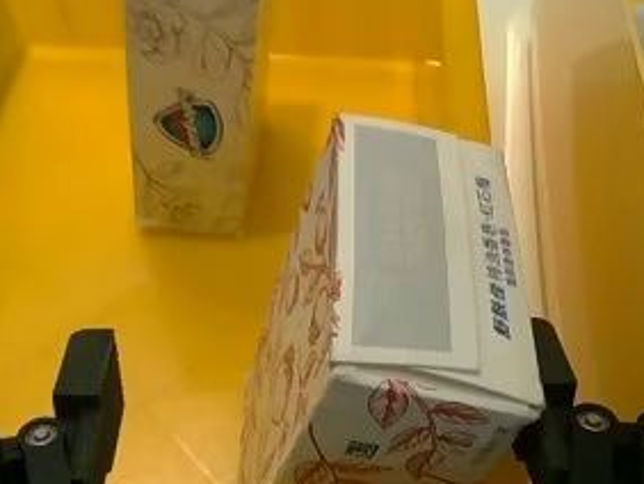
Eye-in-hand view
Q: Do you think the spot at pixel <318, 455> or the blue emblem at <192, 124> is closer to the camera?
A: I'd say the spot at pixel <318, 455>.
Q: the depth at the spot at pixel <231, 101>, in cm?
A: It's 23.4 cm away.
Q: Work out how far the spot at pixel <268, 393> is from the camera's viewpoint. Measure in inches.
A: It's 7.7 in away.
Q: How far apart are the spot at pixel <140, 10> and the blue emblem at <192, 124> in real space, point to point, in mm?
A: Estimated: 38 mm.
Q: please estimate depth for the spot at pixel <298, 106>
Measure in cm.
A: About 32.1 cm from the camera.
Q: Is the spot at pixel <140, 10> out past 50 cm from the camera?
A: no
